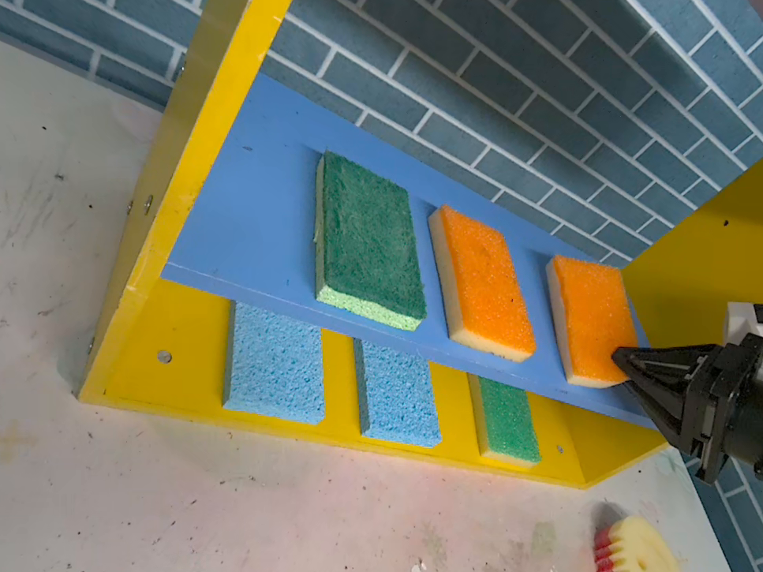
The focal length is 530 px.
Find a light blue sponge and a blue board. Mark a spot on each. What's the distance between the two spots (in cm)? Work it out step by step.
Light blue sponge: at (273, 377), depth ≈ 41.1 cm
Blue board: at (241, 252), depth ≈ 29.8 cm
Difference across the image ≈ 8.1 cm
Depth difference = 41.1 − 29.8 = 11.3 cm
Straight-line distance = √(difference across the image² + depth difference²) = √(8.1² + 11.3²) = 13.9 cm
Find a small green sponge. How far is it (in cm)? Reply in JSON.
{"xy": [362, 229], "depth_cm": 34.7}
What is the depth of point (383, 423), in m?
0.45
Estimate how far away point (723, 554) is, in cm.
81.2
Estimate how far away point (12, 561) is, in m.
0.28
